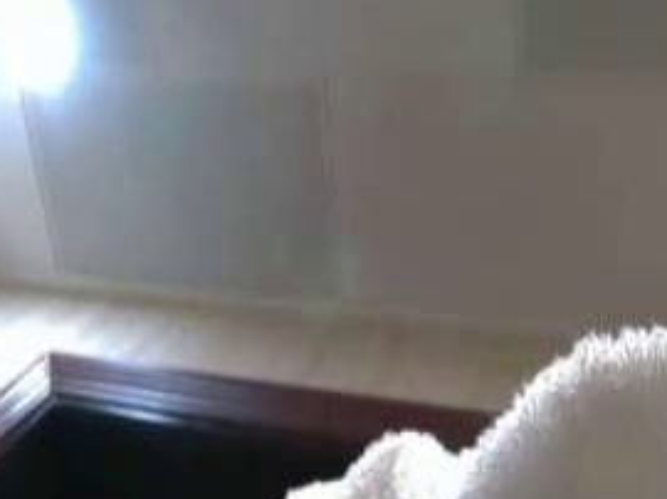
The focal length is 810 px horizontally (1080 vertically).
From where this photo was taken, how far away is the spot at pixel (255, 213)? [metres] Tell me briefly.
Somewhere near 1.48 meters.
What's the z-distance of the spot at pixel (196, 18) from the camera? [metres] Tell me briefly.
Somewhere near 1.42 meters.
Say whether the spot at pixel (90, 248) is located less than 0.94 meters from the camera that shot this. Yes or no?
No.
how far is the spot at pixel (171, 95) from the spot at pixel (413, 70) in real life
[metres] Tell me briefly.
Roughly 0.46 meters in a straight line.
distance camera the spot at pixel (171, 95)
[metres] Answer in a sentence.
That's 1.48 meters.
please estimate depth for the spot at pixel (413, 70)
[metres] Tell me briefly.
Roughly 1.27 meters.
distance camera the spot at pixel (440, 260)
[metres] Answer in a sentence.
The depth is 1.34 meters.
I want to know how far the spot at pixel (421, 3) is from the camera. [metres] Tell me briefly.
About 1.24 meters from the camera.
